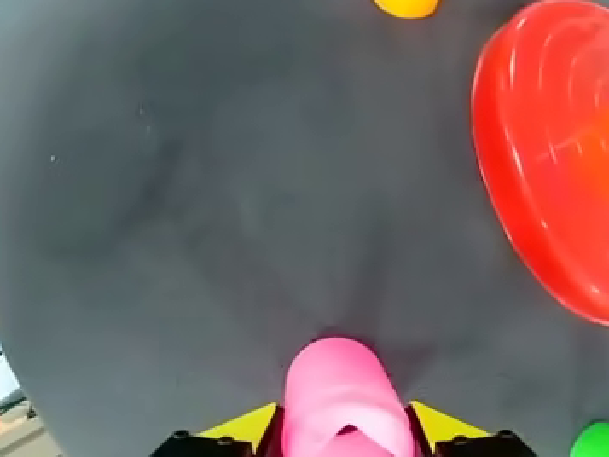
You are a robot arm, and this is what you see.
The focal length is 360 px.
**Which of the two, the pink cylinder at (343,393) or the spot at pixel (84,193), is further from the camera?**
the spot at pixel (84,193)

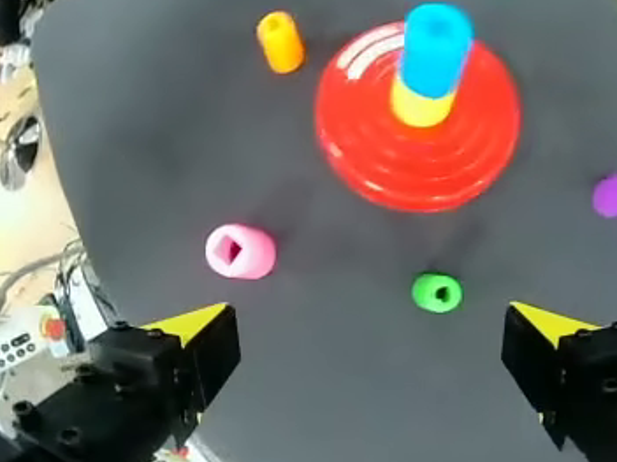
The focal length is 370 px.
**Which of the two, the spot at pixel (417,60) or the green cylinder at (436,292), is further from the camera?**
the green cylinder at (436,292)

